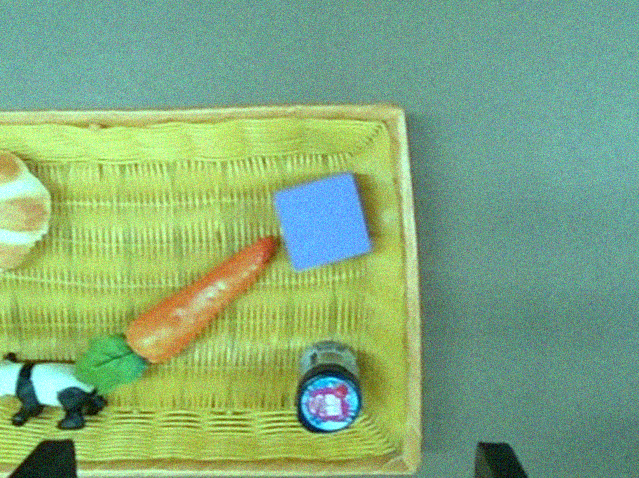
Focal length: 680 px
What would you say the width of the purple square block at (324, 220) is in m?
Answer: 0.063 m.
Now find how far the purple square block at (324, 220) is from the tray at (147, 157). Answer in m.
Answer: 0.156 m.
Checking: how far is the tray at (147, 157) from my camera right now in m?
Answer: 0.545 m.
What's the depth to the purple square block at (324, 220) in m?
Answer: 0.501 m.
